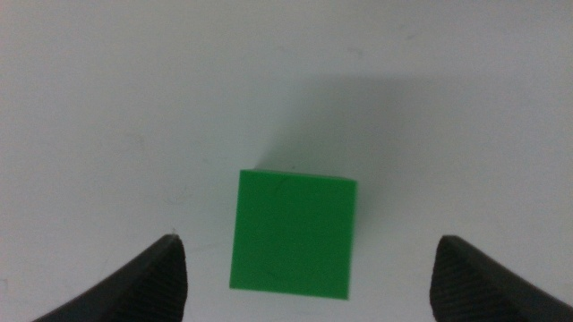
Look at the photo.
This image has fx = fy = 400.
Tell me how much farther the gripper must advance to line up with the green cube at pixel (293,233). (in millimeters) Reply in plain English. The along-axis distance from the fingertips to the green cube at pixel (293,233) works out to 44 millimeters.
